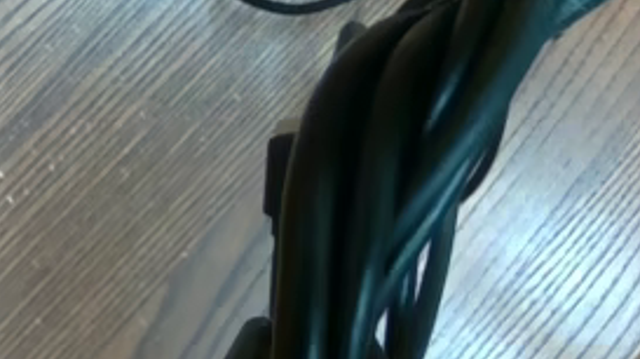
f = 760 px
The surface at (x=205, y=357) has a depth from the camera of three hundred thirty millimetres.
The surface at (x=160, y=132) has a depth from the camera of three hundred ten millimetres.
The surface at (x=329, y=212) has a depth from the camera of eighty-one millimetres.
The surface at (x=575, y=76) has a depth from the camera of three hundred thirty-eight millimetres.
